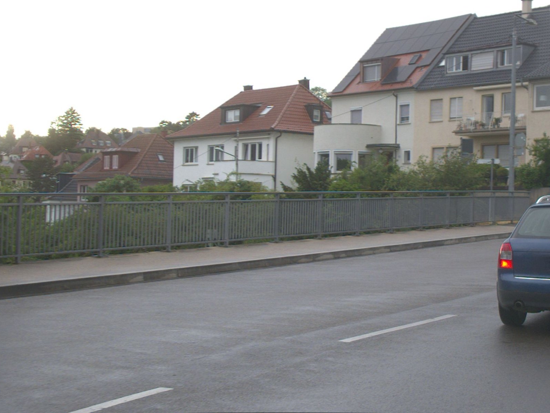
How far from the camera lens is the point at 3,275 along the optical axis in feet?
58.5

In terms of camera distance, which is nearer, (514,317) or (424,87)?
(514,317)

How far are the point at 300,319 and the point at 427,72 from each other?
62.6 m

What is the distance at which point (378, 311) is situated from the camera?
558 inches

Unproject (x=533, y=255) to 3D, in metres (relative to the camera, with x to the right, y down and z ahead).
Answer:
(2.58, 0.49, 11.78)

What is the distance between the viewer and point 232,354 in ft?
34.7

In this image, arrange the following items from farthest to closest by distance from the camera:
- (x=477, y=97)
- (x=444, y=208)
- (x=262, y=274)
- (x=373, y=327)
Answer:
(x=477, y=97), (x=444, y=208), (x=262, y=274), (x=373, y=327)

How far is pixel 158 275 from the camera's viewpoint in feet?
64.0

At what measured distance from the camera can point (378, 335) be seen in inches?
467

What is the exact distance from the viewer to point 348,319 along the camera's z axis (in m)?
13.4

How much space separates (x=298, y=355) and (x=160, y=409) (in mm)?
2724

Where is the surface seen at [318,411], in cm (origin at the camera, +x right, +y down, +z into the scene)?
(29, 140, 808)

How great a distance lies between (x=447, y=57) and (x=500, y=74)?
20.4 ft

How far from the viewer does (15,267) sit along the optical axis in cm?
1889

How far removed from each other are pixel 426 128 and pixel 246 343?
207 ft

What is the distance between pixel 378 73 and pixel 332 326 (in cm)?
6680

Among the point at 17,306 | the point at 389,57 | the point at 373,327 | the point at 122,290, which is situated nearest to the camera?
the point at 373,327

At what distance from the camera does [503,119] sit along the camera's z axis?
2630 inches

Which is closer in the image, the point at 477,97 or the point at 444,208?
the point at 444,208

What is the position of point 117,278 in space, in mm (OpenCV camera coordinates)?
(-2469, 1127, 18473)

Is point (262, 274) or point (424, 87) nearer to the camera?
point (262, 274)

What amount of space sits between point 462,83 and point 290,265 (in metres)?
50.2

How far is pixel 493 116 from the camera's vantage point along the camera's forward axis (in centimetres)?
6910
